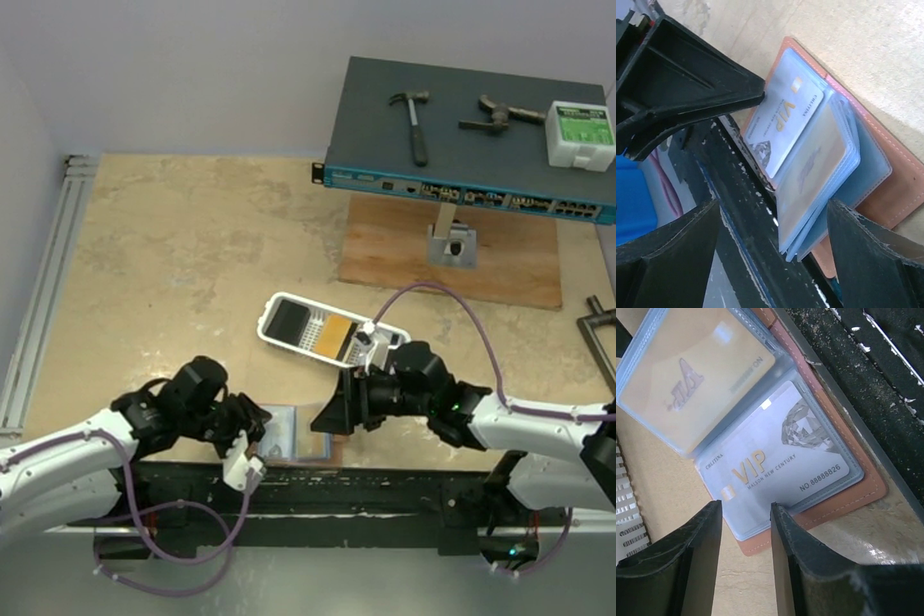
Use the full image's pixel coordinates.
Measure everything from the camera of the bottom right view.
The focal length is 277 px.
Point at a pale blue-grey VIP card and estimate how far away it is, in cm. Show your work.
Position in the image: (779, 459)
Edge pixels: (741, 417), (803, 511)
Apparent size = √((803 − 741)² + (511 − 417)²) = 113 px
True size ≈ 6.1 cm
Distance = focal length × true size ÷ apparent size = 277 × 6.1 ÷ 113 = 15.0 cm
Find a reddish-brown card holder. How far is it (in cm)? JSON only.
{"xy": [852, 500], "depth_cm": 13.6}
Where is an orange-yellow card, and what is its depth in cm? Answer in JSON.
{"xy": [689, 372], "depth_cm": 14.8}
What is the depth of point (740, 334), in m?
0.134
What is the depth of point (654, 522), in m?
0.248
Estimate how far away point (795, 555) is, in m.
0.079
